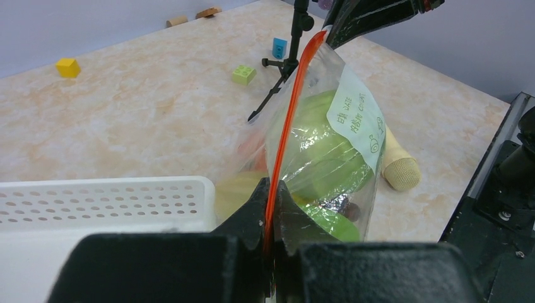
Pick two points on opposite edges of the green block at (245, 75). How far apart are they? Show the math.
Physical size ≈ 3.9 cm
Edge pixels: (233, 72), (253, 78)
Apparent size = √((253 − 233)² + (78 − 72)²) = 21 px
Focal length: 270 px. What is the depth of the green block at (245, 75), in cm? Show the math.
Distance from the camera = focal length × physical size ÷ apparent size = 270 × 3.9 ÷ 21 = 50.1 cm
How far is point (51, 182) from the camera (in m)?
0.270
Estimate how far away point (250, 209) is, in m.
0.099
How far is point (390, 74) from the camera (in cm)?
61.6
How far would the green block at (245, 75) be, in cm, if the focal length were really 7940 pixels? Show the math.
Distance from the camera = focal length × physical size ÷ apparent size = 7940 × 3.9 ÷ 21 = 1474.6 cm
